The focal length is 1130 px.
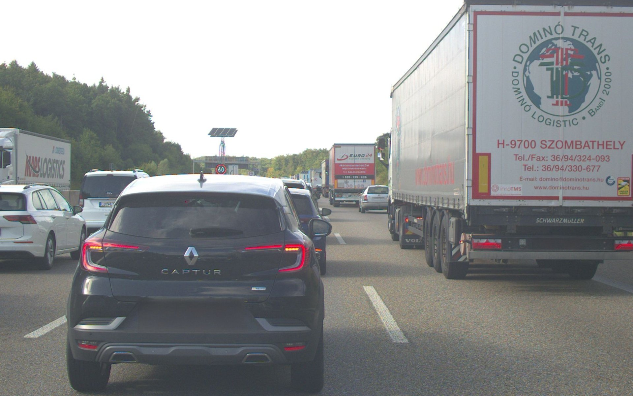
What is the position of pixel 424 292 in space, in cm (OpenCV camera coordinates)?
(155, 138, 1593)

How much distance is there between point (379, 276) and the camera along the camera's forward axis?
18432 millimetres

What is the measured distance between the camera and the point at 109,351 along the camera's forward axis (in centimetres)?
727

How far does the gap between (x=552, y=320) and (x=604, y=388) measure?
4.24 metres

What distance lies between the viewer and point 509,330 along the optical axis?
38.8ft

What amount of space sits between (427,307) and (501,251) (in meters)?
1.63

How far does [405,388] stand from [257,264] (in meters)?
1.71

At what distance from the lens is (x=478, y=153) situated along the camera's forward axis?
1484cm

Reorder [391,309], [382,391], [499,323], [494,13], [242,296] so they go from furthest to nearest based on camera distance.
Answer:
[494,13]
[391,309]
[499,323]
[382,391]
[242,296]

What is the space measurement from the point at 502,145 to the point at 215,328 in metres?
8.31

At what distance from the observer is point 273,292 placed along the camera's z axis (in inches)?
289

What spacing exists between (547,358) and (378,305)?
4243 mm

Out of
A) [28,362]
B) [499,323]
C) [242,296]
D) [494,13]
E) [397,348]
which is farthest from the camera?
[494,13]

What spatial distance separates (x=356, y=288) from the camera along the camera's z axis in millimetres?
16428

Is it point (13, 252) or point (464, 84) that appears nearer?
point (464, 84)

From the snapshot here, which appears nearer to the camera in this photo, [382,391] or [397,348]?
[382,391]

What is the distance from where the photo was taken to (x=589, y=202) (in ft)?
48.9

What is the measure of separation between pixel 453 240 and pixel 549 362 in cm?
842

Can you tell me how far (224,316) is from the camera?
7380 mm

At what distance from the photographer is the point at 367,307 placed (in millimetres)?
14022

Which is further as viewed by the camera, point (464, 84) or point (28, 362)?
point (464, 84)

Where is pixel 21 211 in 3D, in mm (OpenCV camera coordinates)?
(-4768, 279, 18382)

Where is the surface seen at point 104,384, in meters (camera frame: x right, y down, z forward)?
(-1.41, 1.27, 7.60)
